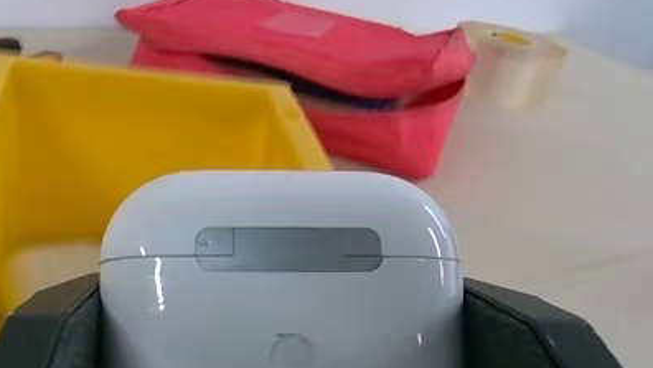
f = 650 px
distance between the lid at (315,221) and the white case at (282,304)	0.012 m
the lid at (315,221) aperture needed	0.014 m
the lid at (315,221) depth value	0.086 m
true length of the lid at (315,221)	0.045 m
